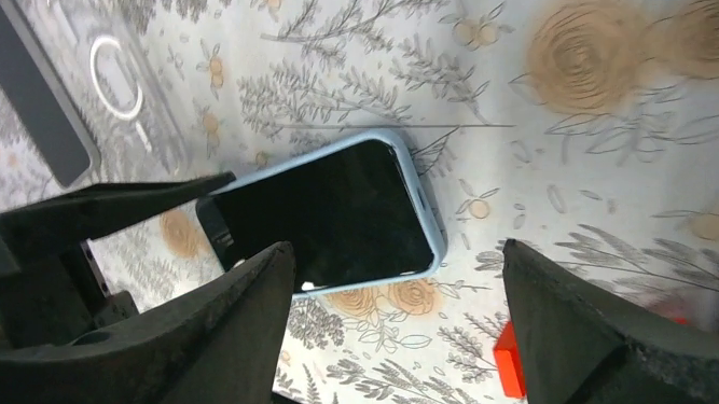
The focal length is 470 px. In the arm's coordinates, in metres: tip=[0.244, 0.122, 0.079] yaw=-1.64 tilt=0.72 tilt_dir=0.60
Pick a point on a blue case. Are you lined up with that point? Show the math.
Blue case: pixel (381, 135)
Where the gripper would land if lowered straight down: (477, 184)
Offset right in the image ≈ -0.044 m
Offset up in the image ≈ 0.020 m
Image right, in the arm's axes = (cos(yaw), sin(yaw)) = (cos(-1.64), sin(-1.64)) = (-0.069, -0.998)
Image up, in the arm's axes = (-sin(yaw), cos(yaw)) = (0.998, -0.069)
Move = offset right · image right + offset up · image up = -0.044 · (-0.069, -0.998) + 0.020 · (0.998, -0.069) = (0.023, 0.043) m
Target = tip + move = (0.244, 0.122) + (0.023, 0.043) = (0.267, 0.165) m
Distance to move = √(0.023² + 0.043²) = 0.049 m
Lined up (within 0.02 m)? 0.049 ≥ 0.02, so no
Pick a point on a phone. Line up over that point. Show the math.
Phone: pixel (340, 203)
Where the gripper would land if lowered straight down: (477, 184)
Offset right in the image ≈ -0.068 m
Offset up in the image ≈ -0.017 m
Image right, in the arm's axes = (cos(yaw), sin(yaw)) = (cos(-1.64), sin(-1.64)) = (-0.069, -0.998)
Image up, in the arm's axes = (-sin(yaw), cos(yaw)) = (0.998, -0.069)
Move = offset right · image right + offset up · image up = -0.068 · (-0.069, -0.998) + (-0.017) · (0.998, -0.069) = (-0.012, 0.069) m
Target = tip + move = (0.244, 0.122) + (-0.012, 0.069) = (0.232, 0.191) m
Distance to move = √((-0.012)² + 0.069²) = 0.070 m
Lined up before moving (within 0.02 m)? 0.070 ≥ 0.02, so no
